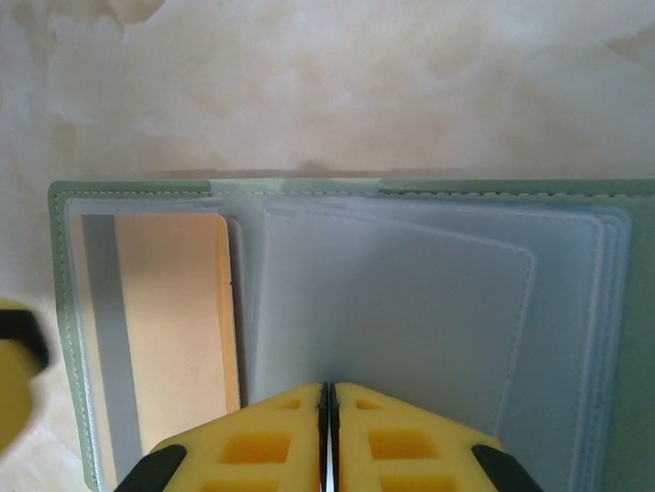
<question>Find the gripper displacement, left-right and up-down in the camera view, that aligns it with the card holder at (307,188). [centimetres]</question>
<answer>0.5 cm left and 4.4 cm up</answer>
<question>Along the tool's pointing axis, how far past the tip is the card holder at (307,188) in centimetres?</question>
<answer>around 2.3 cm</answer>
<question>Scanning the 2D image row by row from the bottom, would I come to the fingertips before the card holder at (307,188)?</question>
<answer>yes</answer>
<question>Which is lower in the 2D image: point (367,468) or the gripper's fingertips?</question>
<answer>point (367,468)</answer>
